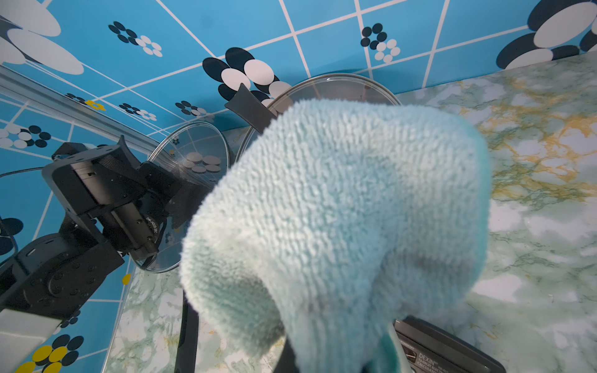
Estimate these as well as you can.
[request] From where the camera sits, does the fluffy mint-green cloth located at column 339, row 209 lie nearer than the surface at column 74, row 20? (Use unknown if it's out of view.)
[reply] Yes
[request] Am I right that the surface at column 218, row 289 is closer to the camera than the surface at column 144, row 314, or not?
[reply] Yes
